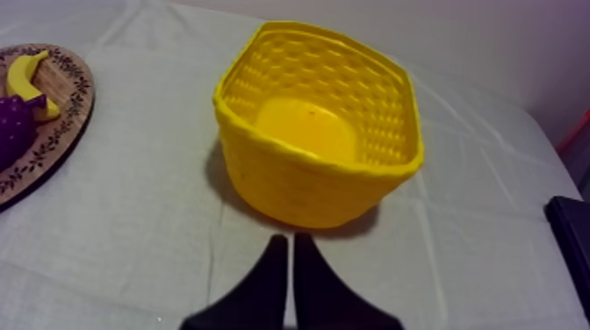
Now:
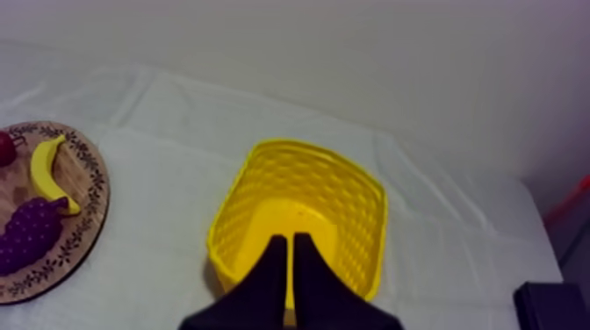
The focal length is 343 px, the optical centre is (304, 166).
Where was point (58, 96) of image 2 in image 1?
[41, 26]
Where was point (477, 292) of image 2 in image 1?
[508, 204]
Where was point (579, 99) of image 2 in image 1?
[575, 25]
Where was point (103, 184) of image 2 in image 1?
[87, 88]
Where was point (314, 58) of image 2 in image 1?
out of view
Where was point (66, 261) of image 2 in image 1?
[38, 166]
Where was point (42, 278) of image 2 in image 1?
[8, 187]
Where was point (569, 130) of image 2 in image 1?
[569, 58]
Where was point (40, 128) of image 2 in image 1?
[21, 50]
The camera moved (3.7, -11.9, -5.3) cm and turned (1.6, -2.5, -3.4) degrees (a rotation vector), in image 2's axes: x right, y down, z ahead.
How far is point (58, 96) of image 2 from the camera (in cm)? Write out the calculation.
Same point in image 1: (41, 26)
Lens distortion: too large to triangulate
Depth ≈ 47.7 cm
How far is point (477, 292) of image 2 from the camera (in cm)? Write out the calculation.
Same point in image 1: (508, 204)
Lens distortion: too large to triangulate
Depth ≈ 47.5 cm
